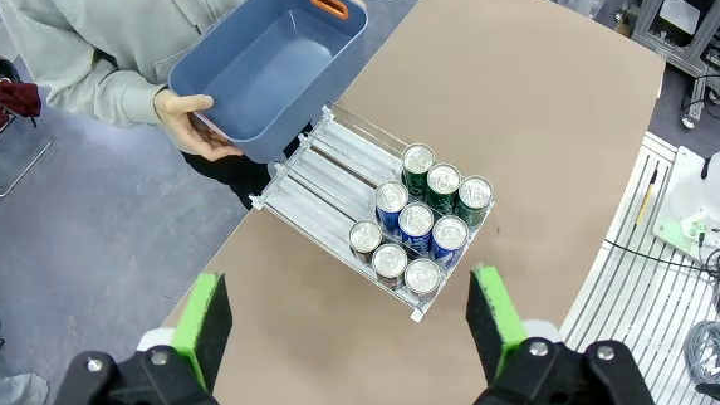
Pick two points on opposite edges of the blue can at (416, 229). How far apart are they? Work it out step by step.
Physical size ≈ 4.6 cm
Endpoints: (400, 229), (431, 229)
Size in the image = 431 − 400 = 31 px
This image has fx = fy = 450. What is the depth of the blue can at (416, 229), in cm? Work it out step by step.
Distance = focal length × physical size / size in the image = 450 × 4.6 / 31 = 66.8 cm
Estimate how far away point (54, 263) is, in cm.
179.6
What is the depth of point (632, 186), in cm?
88.4
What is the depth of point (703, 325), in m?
0.697
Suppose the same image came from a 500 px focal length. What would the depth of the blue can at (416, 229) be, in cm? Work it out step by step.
Distance = focal length × physical size / size in the image = 500 × 4.6 / 31 = 74.2 cm
